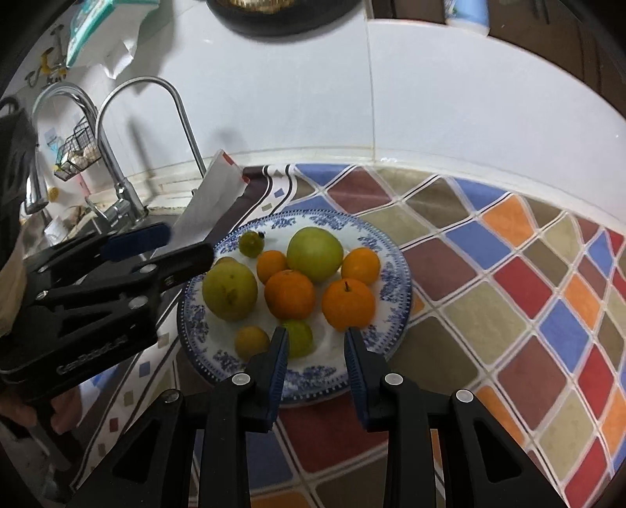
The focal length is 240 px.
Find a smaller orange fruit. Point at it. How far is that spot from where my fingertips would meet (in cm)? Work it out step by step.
Where the fingertips would meet: at (318, 335), depth: about 12.9 cm
Smaller orange fruit: at (360, 266), depth: about 20.0 cm
Forward = object depth - fingertip depth = 20.0 - 12.9 = 7.1 cm
Right of the fingertips: about 3.6 cm
Down from the fingertips: about -3.9 cm
Straight-line distance = sqrt(forward^2 + right^2 + down^2) = sqrt(7.1^2 + 3.6^2 + (-3.9)^2) = 8.9 cm
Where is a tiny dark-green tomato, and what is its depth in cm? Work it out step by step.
Location: (250, 244)
Edges: (248, 257), (253, 231)
Apparent size = sqrt((253 - 248)^2 + (257 - 231)^2) = 26 px
Physical size: about 2.8 cm
Distance from the camera = focal length * physical size / apparent size = 240 * 2.8 / 26 = 25.8 cm
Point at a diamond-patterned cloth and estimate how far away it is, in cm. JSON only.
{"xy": [509, 281], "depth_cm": 19.4}
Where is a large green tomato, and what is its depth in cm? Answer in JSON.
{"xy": [315, 254], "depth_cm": 19.5}
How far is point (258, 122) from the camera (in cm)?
31.3
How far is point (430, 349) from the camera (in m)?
0.167
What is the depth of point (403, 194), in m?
0.298
